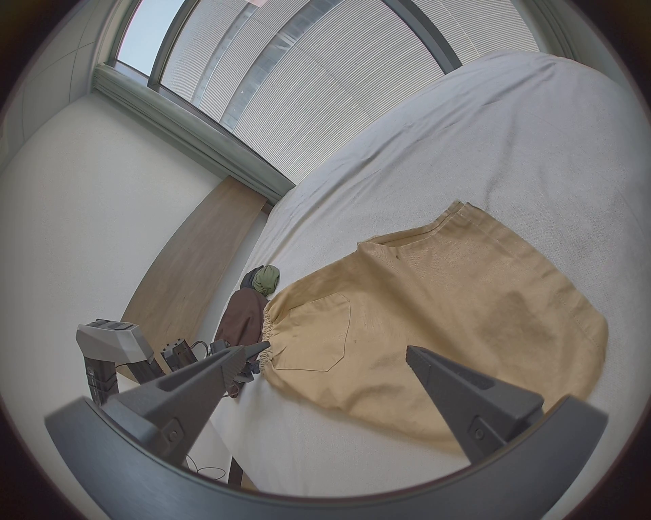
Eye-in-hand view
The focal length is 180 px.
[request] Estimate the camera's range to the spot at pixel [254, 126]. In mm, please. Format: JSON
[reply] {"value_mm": 1032}
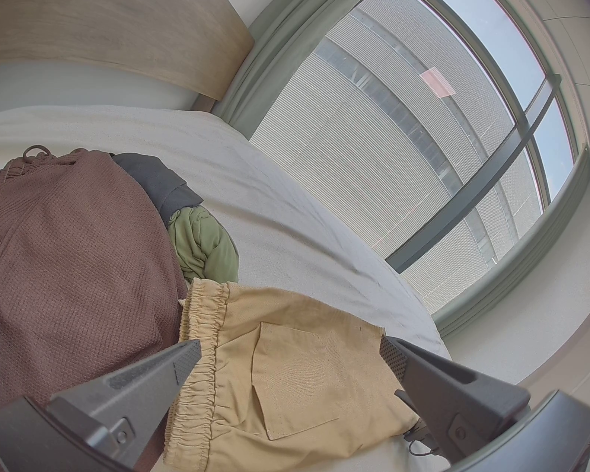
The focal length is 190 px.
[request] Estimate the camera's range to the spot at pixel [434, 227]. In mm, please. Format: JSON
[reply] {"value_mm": 1222}
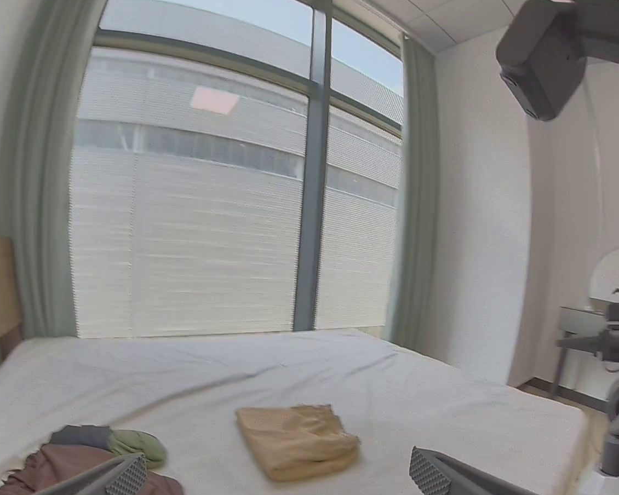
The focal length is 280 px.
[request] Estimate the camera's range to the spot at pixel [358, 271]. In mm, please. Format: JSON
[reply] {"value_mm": 2053}
